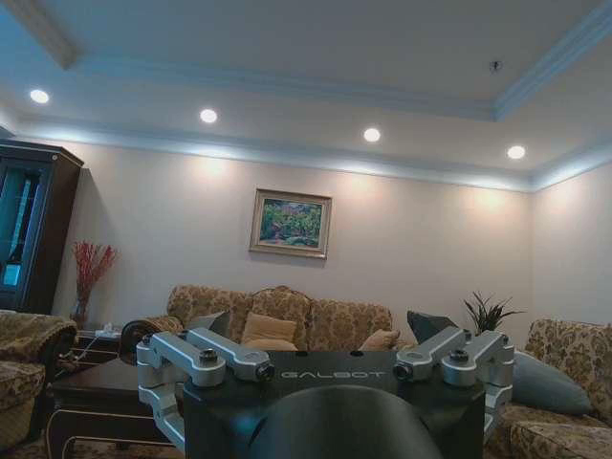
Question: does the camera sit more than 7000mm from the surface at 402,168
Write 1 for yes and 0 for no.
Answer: 0

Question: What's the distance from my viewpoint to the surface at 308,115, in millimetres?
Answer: about 3372mm

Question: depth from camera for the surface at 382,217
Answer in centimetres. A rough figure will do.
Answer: about 399cm

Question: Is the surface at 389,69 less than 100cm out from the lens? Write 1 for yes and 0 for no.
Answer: 0

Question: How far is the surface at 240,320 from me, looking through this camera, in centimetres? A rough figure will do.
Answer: about 339cm

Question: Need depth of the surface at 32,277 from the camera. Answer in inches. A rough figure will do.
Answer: about 129in

